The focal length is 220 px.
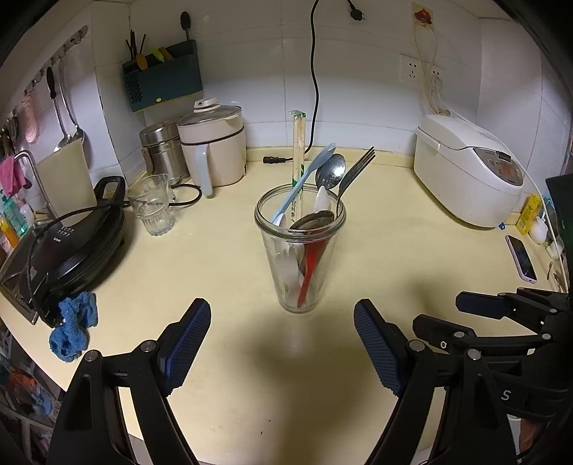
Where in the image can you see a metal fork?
(354,174)

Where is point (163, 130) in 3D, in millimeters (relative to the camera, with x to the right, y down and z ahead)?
(-303, -285, 458)

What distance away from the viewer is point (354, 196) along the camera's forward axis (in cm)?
48.4

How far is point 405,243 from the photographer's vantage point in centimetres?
36.7

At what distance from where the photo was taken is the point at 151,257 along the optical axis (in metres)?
0.37

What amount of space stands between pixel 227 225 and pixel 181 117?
16.02 inches

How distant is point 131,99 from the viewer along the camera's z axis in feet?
1.37

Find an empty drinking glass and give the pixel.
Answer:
(152, 205)

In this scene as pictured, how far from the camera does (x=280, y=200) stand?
21.7cm

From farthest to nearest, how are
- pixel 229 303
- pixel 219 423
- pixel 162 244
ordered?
pixel 162 244
pixel 229 303
pixel 219 423

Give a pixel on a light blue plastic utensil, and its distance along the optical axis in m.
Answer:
[322, 157], 0.209 m

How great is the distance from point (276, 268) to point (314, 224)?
0.07 metres

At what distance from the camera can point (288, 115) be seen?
21.59 inches

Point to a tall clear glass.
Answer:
(300, 257)

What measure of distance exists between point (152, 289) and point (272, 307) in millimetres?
205

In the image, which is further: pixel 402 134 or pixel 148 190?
pixel 402 134

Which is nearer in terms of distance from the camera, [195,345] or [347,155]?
[195,345]

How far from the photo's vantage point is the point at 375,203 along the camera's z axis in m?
0.46

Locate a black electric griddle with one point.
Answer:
(67, 246)

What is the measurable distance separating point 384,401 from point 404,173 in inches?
23.68

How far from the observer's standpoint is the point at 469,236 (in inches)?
14.39

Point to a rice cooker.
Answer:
(469, 168)

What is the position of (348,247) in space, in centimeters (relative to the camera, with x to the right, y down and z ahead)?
(11.5, 1.2, 37.0)
